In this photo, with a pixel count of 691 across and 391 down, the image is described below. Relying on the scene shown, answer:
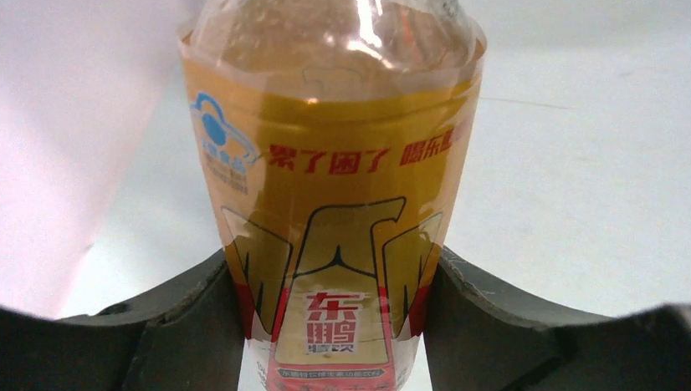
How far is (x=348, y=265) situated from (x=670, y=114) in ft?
0.858

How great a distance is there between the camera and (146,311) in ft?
0.251

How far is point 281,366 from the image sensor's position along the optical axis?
0.354 ft

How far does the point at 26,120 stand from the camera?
0.505 m

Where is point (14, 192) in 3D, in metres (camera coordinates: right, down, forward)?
(-0.477, -0.004, 0.513)

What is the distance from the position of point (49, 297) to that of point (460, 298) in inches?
28.12

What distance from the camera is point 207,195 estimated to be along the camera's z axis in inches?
17.96

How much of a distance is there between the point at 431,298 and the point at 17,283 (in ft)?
2.240

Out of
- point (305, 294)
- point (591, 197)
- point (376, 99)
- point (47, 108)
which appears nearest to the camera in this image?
point (376, 99)

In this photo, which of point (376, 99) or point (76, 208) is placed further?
point (76, 208)

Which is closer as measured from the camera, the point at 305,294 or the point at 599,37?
the point at 305,294

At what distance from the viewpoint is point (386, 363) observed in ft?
0.361

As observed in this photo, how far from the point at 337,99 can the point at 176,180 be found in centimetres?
50.0

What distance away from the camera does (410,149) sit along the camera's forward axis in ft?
0.242

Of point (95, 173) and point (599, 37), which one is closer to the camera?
point (599, 37)

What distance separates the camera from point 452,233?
0.279 meters

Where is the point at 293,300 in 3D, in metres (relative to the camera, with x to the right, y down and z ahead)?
(-0.013, 0.027, 0.091)

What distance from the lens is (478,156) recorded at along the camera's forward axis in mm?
286

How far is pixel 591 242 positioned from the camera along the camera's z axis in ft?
0.753

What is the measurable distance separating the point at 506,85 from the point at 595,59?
61 mm

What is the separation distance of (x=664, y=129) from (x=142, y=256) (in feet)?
1.857

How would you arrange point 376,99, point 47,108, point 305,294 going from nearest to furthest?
point 376,99 → point 305,294 → point 47,108

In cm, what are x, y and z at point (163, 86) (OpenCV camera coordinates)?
(-31.6, -19.0, 62.0)
